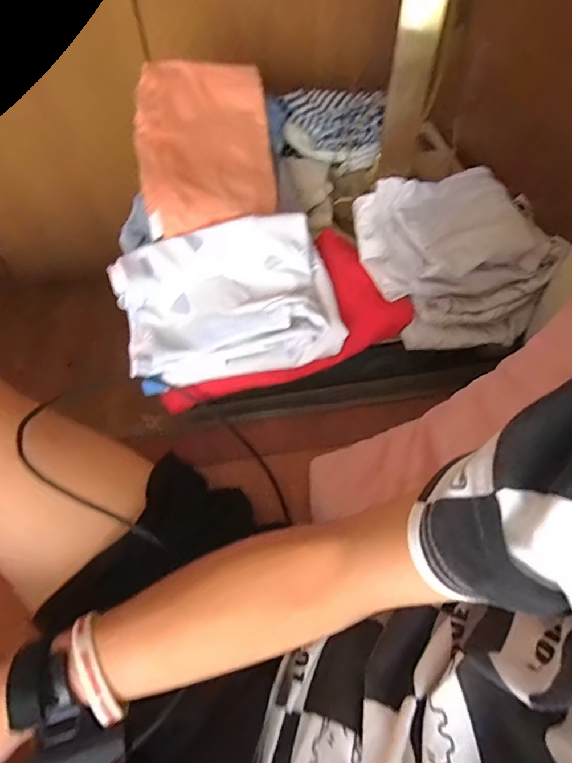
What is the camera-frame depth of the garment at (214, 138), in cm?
57.9
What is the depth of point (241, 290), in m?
0.461
